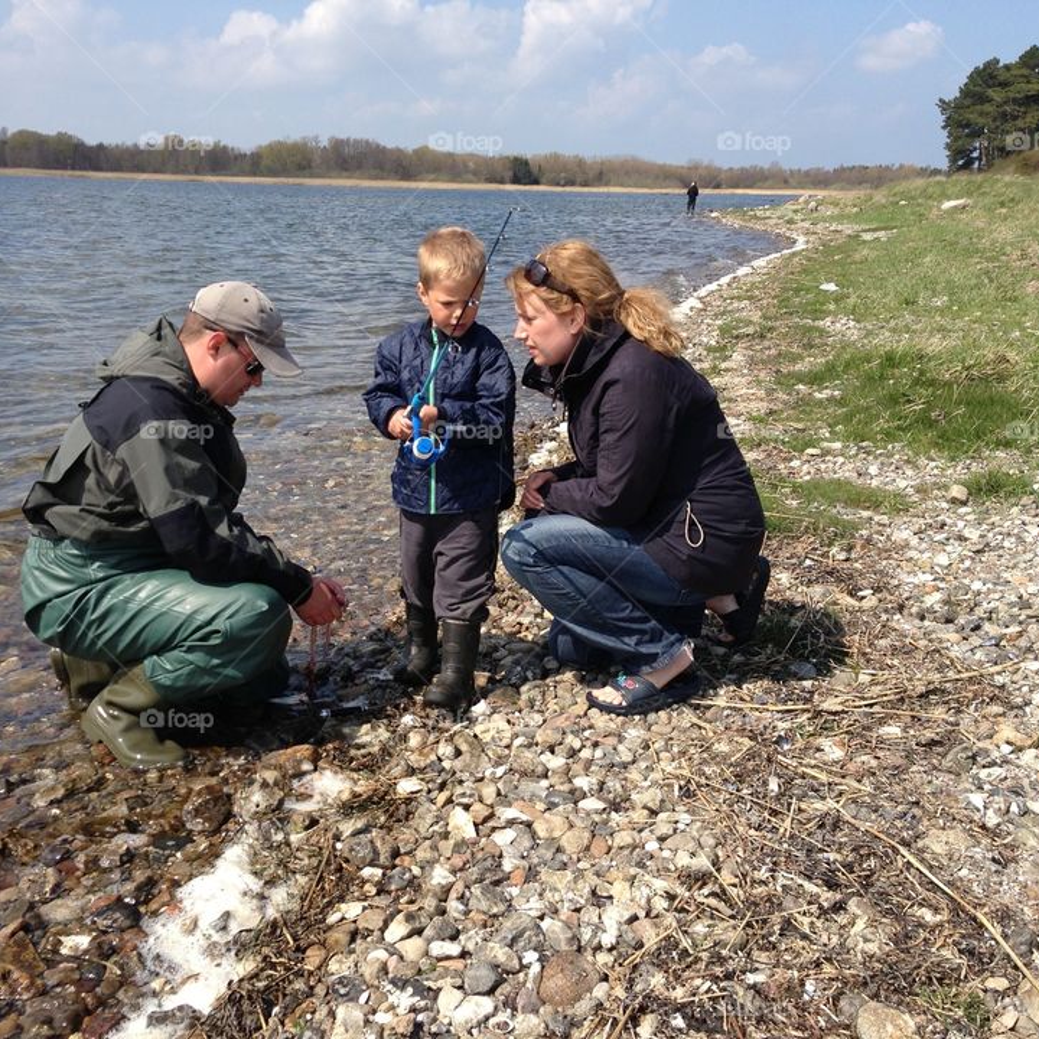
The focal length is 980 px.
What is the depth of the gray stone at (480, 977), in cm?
306.1
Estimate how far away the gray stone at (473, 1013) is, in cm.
296.3
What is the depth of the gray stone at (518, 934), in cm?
323.2
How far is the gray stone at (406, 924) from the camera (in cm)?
334.6
